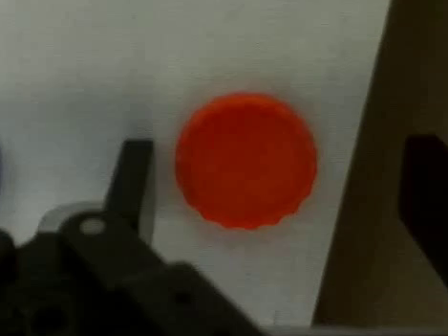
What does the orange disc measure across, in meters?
~0.031 metres
